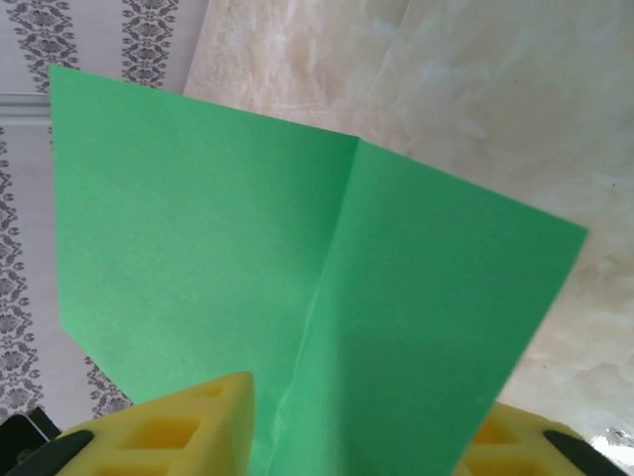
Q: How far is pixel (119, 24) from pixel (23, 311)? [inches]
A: 18.7 in
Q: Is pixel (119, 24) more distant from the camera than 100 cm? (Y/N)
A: N
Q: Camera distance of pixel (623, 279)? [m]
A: 0.148 m
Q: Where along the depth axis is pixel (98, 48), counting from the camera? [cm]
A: 58.8 cm
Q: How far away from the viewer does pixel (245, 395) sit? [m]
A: 0.083 m
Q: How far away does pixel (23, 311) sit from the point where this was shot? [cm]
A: 62.9 cm
